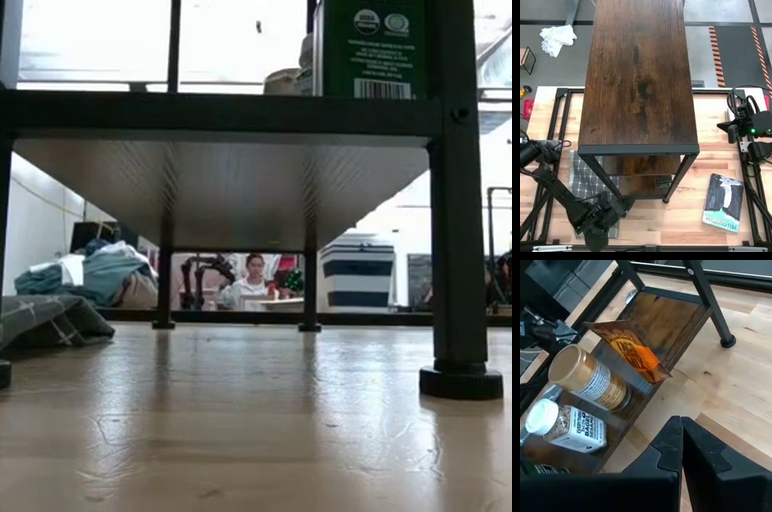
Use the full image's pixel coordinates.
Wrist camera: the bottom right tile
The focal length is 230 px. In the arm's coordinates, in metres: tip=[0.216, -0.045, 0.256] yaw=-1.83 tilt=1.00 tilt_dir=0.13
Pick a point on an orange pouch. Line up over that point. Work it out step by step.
Orange pouch: at (630, 351)
Spot straight below the gripper: (767, 488)
Error right in the picture ≈ -0.108 m
Error up in the picture ≈ 0.152 m
Picture right, in the arm's axes = (cos(yaw), sin(yaw)) = (cos(-1.83), sin(-1.83)) = (-0.256, -0.967)
Picture up, in the arm's axes = (-sin(yaw), cos(yaw)) = (0.967, -0.256)
Move = error right * picture right + error up * picture up = -0.108 * (-0.256, -0.967) + 0.152 * (0.967, -0.256) = (0.175, 0.066) m
Target = tip + move = (0.216, -0.045) + (0.175, 0.066) = (0.391, 0.021) m
Length of the move = sqrt(0.175^2 + 0.066^2) = 0.187 m
Lined up before the move (within 0.02 m)? 0.187 >= 0.02, so no
